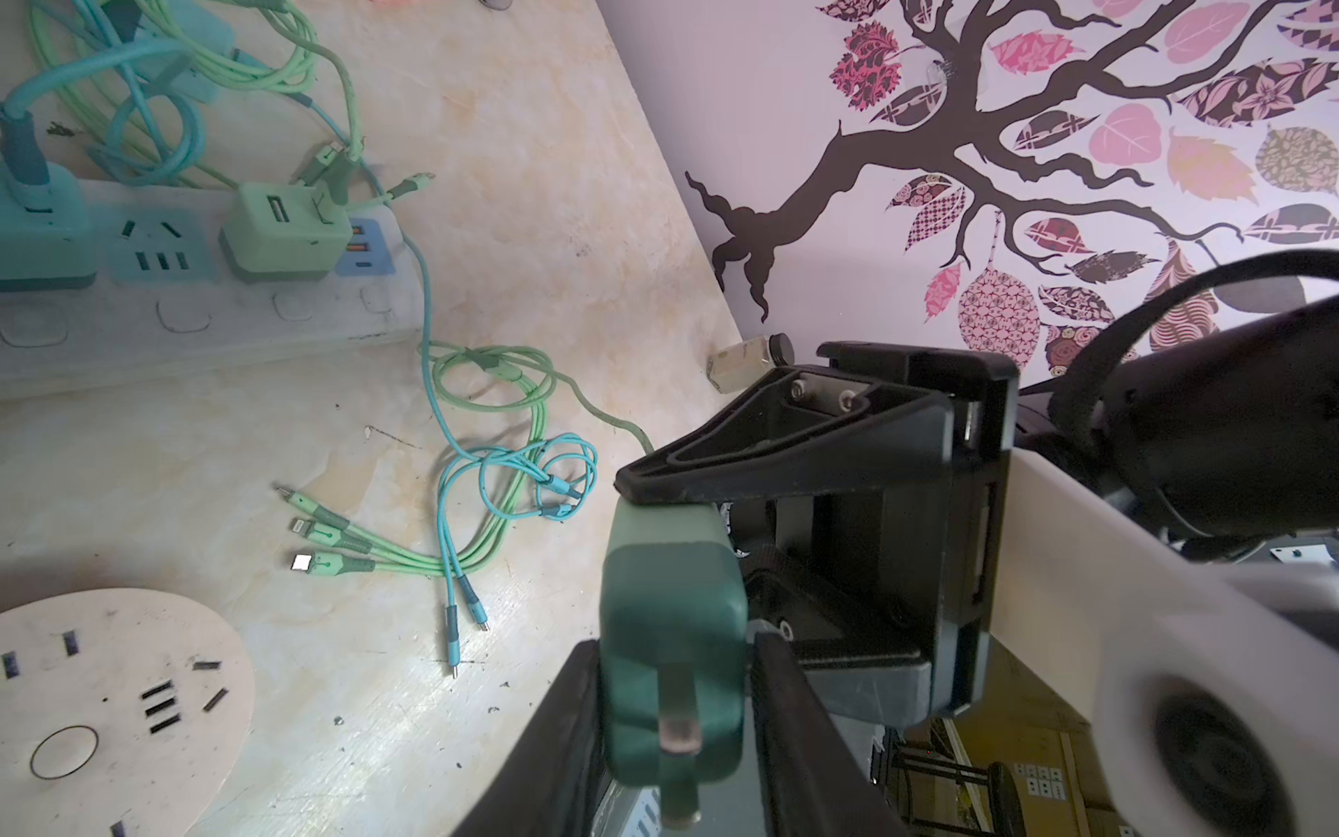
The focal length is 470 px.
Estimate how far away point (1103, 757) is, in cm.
8.3
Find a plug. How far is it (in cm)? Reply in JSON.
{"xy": [286, 234], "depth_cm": 21.3}
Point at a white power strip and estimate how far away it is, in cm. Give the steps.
Position in the image: (164, 315)
Endpoints: (188, 189), (214, 367)
Size in the image = sqrt((214 - 188)^2 + (367 - 189)^2) = 180 px
Physical size ≈ 8.1 cm
Distance = focal length * physical size / size in the image = 470 * 8.1 / 180 = 21.1 cm
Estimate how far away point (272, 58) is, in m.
0.296
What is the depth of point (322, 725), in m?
0.238
